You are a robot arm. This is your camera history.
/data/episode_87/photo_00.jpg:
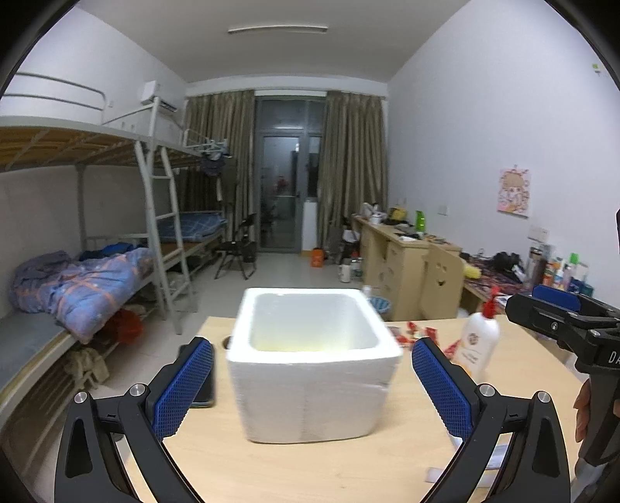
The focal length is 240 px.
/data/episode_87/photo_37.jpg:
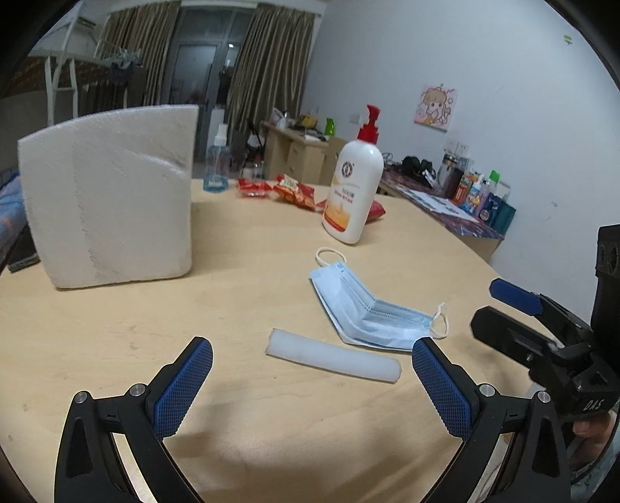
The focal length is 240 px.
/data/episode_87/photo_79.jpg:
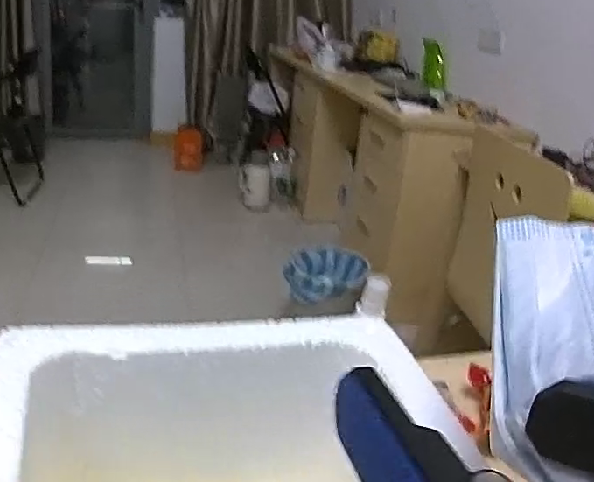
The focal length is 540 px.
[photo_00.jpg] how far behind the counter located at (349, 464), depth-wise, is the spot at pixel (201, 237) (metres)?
2.52 metres

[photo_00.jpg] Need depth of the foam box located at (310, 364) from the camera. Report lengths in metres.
0.21 metres

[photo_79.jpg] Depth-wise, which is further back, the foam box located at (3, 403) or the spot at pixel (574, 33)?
the spot at pixel (574, 33)

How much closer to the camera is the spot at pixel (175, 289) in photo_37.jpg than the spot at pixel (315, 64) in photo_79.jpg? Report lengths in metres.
2.34 metres

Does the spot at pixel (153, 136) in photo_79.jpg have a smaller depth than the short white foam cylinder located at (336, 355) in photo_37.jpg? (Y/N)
N

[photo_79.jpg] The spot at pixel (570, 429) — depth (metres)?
0.10 metres

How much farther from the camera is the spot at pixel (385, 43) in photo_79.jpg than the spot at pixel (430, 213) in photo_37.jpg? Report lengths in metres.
2.06 metres

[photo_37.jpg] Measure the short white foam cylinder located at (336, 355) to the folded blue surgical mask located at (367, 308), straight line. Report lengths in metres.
0.04 metres

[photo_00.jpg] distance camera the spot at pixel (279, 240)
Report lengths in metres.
3.90 metres

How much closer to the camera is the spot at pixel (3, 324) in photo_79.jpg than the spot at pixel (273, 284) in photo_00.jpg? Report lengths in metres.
1.13 metres

